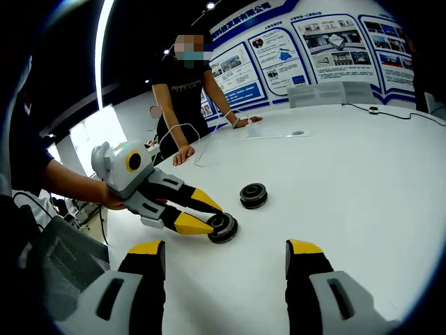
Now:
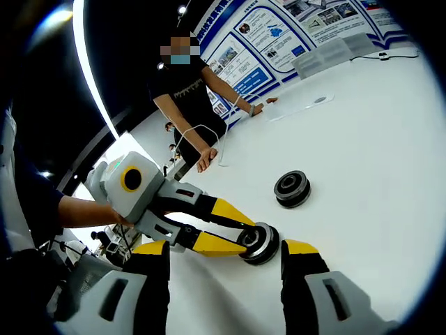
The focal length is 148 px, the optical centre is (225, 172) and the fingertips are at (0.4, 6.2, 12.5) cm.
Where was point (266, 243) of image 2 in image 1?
[228, 227]
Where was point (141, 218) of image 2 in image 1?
[131, 195]
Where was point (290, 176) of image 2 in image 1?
[254, 186]
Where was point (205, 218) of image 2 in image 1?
[182, 204]
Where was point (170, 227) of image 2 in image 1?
[156, 206]
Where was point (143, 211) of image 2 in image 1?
[134, 190]
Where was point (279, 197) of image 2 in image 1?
[243, 198]
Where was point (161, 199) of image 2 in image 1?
[149, 184]
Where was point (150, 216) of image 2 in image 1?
[139, 196]
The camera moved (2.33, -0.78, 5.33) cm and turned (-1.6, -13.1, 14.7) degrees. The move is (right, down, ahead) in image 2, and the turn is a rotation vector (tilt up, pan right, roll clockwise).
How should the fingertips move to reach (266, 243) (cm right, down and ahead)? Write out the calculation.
Same point in image 1: (228, 227)
Lens distortion: too large to triangulate
Depth ≈ 11.5 cm
Right of the camera ≈ 3.5 cm
Down from the camera ≈ 6.1 cm
From the fingertips = (right, down, depth) - fingertips = (3.5, 6.1, 11.5) - (0.4, 6.2, 12.5) = (3.1, -0.1, -1.0) cm
Between the fingers? maybe
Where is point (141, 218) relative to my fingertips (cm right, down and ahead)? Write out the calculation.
Same point in image 1: (131, 195)
Lens distortion: large, but it mostly cancels out here
Without the rotation = (131, 195) rotated by (1.6, 13.1, -14.7) degrees = (180, 205)
Shift in x = 180 - 141 = 39 px
Pixels from centre = 180 - 225 = -45 px
Depth = (focal length * move right - pixels from centre * move ahead) / shift = (148 * 2.33 - (-45) * 5.33) / 39 = (344.84 - (-239.85)) / 39 = 584.69 / 39 = 15.0 cm
Right of the camera ≈ -10.0 cm
Down from the camera ≈ 5.4 cm
From the fingertips = (right, down, depth) - fingertips = (-10.0, 5.4, 15.0) - (0.4, 6.2, 12.5) = (-10.4, -0.8, 2.5) cm
Between the fingers? no
